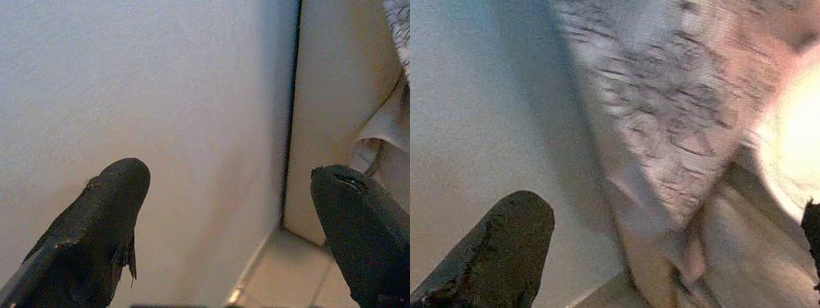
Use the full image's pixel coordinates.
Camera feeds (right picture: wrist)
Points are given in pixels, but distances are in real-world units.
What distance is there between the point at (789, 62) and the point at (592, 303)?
Approximately 25.1in.
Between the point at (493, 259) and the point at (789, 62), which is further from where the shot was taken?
The point at (789, 62), by depth.
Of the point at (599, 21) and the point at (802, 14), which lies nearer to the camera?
The point at (599, 21) is closer.
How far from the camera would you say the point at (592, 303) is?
I'd say 32.5in.
